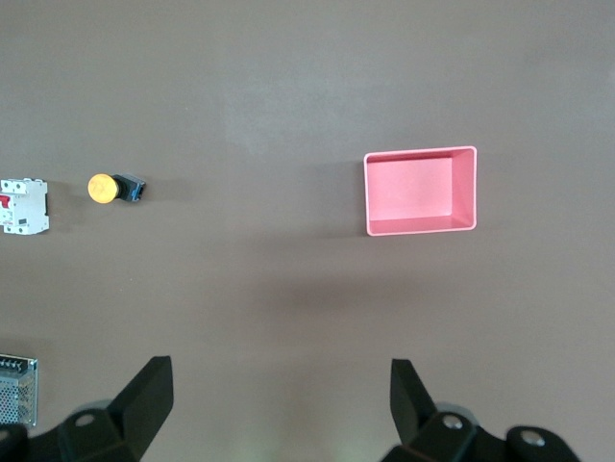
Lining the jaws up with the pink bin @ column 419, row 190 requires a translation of 18 cm right and 8 cm up.
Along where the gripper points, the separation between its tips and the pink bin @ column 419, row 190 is 40 cm.
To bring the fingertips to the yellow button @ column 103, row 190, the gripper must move 26 cm left, 8 cm up and 34 cm forward.
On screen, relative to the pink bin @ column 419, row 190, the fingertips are lower.
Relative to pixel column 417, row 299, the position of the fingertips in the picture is lower.
